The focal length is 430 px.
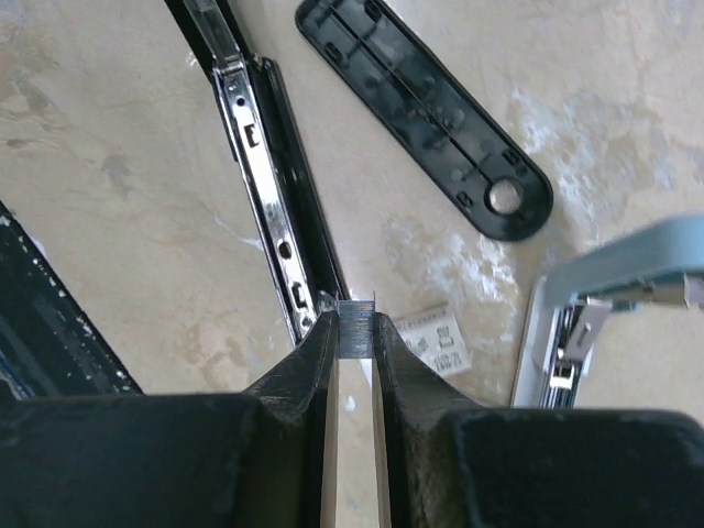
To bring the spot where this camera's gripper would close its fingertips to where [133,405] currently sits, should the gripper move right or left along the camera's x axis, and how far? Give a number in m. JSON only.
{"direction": "left", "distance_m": 0.016}

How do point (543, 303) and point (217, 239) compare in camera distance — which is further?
point (217, 239)

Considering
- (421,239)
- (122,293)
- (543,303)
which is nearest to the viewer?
(543,303)

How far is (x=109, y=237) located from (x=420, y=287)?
0.178m

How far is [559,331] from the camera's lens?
0.199 m

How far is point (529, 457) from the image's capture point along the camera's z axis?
0.031 m

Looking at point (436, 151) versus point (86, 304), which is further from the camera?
point (86, 304)

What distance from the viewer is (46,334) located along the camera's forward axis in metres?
0.257

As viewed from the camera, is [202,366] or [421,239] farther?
[202,366]

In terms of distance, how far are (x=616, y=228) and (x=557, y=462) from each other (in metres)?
0.222

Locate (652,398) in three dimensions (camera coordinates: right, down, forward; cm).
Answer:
(16.1, 7.0, 23.5)

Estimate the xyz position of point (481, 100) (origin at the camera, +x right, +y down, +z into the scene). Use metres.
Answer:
(0.059, -0.083, 0.210)

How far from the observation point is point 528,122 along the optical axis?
0.210 meters

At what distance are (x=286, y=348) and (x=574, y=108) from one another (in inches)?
7.69

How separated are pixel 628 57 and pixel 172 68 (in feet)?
0.734

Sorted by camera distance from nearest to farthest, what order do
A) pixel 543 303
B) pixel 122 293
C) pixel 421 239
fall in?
pixel 543 303 < pixel 421 239 < pixel 122 293

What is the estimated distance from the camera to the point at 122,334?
25.7cm

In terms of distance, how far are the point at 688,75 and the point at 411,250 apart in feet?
0.499

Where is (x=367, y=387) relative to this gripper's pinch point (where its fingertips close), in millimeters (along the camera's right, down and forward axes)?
(6, 49, 100)

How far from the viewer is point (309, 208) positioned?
22.1cm

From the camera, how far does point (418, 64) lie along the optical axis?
0.679ft

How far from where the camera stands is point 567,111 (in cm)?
20.8

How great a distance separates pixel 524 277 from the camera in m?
0.227

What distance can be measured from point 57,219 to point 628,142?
30.8cm

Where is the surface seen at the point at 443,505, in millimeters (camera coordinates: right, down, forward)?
(8, 23, 41)

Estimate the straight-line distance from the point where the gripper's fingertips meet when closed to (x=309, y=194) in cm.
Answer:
9.5

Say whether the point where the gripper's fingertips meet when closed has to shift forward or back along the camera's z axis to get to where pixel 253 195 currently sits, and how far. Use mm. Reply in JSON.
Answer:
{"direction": "forward", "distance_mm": 56}
